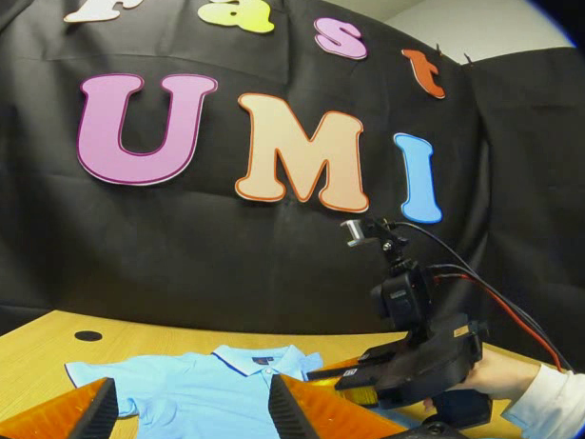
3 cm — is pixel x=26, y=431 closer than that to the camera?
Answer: No
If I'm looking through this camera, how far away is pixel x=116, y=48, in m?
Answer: Approx. 0.565 m
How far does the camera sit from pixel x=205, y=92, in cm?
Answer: Approx. 62.8 cm
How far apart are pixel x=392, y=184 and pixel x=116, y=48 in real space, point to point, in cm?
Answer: Approx. 80.3 cm
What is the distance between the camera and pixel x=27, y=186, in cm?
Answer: Approx. 46.4 cm
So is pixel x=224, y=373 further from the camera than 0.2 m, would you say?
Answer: Yes
